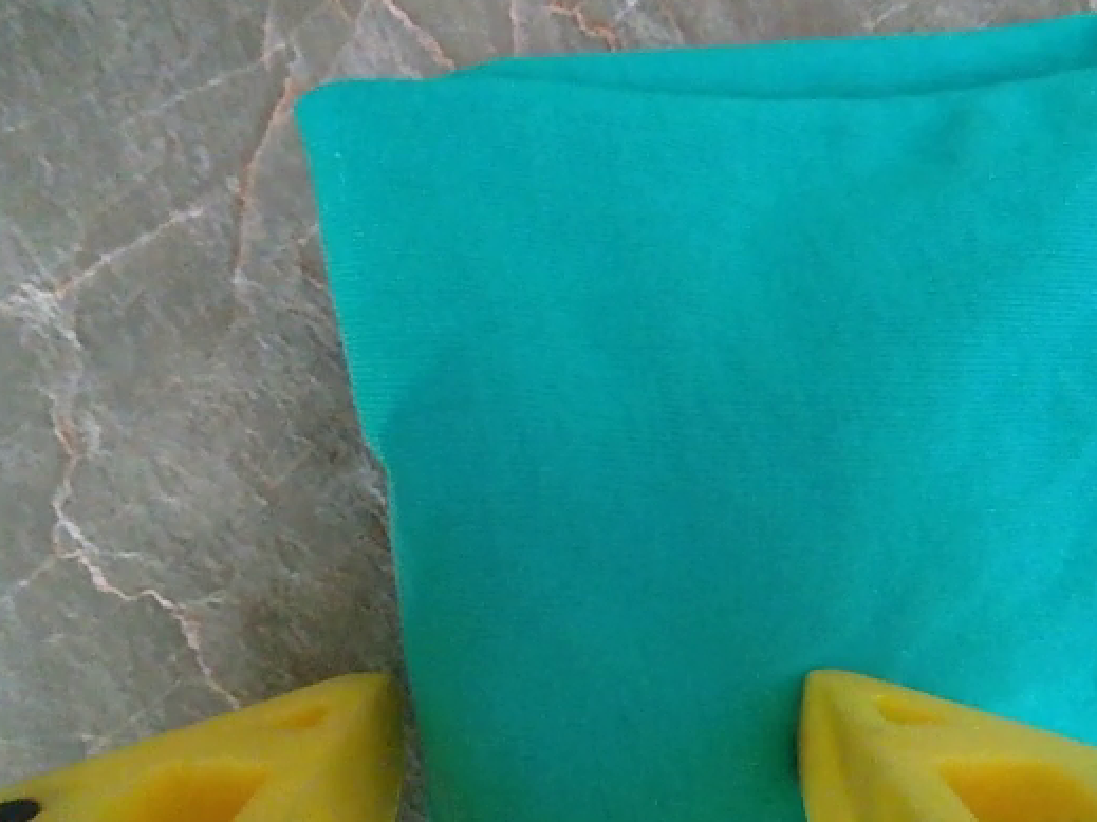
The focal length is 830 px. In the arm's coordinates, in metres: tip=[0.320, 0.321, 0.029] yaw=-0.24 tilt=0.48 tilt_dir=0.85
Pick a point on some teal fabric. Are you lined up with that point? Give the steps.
Teal fabric: at (774, 364)
Spot straight below the gripper: (601, 711)
Gap right in the image ≈ 0.017 m
Gap up in the image ≈ 0.039 m
Image right, in the arm's axes = (cos(yaw), sin(yaw)) = (cos(-0.24), sin(-0.24)) = (0.971, -0.238)
Image up, in the arm's axes = (-sin(yaw), cos(yaw)) = (0.238, 0.971)
Move = gap right × image right + gap up × image up = 0.017 × (0.971, -0.238) + 0.039 × (0.238, 0.971) = (0.026, 0.034) m
New position = tip + move = (0.320, 0.321) + (0.026, 0.034) = (0.346, 0.355) m
Length of the move = √(0.026² + 0.034²) = 0.043 m
Lined up (within 0.02 m)? 0.043 ≥ 0.02, so no
